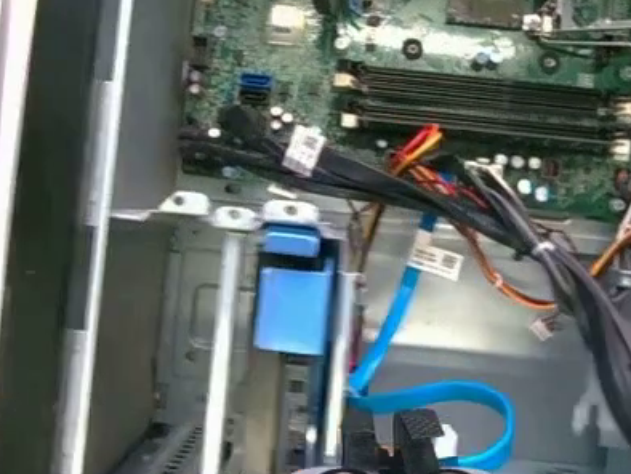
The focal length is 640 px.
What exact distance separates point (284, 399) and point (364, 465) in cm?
8.3

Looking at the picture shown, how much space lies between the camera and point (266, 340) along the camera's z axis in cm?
20.6

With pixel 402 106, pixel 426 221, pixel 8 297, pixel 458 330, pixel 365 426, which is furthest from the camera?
pixel 458 330

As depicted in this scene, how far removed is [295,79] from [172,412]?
19.7 centimetres

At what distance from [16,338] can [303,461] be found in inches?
3.81

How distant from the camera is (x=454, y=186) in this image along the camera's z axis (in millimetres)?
288

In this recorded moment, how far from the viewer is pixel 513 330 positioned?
35.5 centimetres

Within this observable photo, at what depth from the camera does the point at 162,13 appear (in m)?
0.28

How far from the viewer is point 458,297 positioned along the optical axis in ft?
1.17

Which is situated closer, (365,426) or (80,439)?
(365,426)

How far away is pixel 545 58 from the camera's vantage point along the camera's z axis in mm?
332

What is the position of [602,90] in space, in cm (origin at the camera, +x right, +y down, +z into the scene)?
(15.3, -7.8, 32.5)

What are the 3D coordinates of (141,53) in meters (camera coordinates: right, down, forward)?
(-0.071, -0.075, 0.259)

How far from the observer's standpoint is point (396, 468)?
0.14 metres

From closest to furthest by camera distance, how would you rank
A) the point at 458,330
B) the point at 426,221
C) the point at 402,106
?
the point at 426,221, the point at 402,106, the point at 458,330

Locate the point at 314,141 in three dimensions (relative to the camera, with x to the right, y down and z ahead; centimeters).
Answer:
(0.0, -4.0, 26.5)

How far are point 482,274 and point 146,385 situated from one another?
19.1 centimetres

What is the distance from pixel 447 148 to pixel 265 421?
18.4 cm

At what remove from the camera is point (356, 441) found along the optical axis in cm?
14.7

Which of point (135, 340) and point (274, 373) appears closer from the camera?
point (274, 373)

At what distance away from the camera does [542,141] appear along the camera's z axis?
317 millimetres

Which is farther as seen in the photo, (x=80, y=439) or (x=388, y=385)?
(x=388, y=385)

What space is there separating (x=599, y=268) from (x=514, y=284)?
0.05 meters
